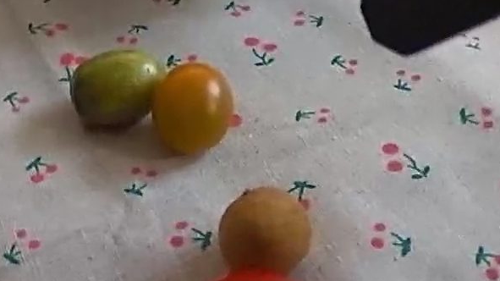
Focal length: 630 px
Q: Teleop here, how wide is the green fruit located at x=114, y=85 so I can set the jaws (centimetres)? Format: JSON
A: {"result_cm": 3.1}
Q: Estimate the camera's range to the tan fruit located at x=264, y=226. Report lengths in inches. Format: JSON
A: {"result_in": 6.9}
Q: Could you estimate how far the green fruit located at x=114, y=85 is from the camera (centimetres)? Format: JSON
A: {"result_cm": 21.9}
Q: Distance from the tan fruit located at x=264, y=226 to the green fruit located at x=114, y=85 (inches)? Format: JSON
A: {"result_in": 3.2}
